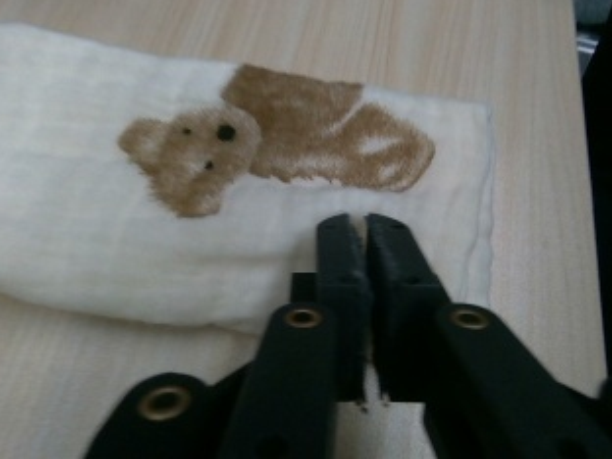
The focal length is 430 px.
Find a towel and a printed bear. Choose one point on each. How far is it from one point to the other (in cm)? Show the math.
Towel: at (130, 177), depth ≈ 10.5 cm
Printed bear: at (295, 130), depth ≈ 11.8 cm
Difference in the image plane ≈ 4.2 cm
Depth difference = 11.8 - 10.5 = 1.3 cm
Distance = √(difference in the image plane² + depth difference²) = √(4.2² + 1.3²) = 4.4 cm
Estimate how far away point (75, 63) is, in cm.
13.1
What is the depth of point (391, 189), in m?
0.115
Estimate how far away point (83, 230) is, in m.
0.096
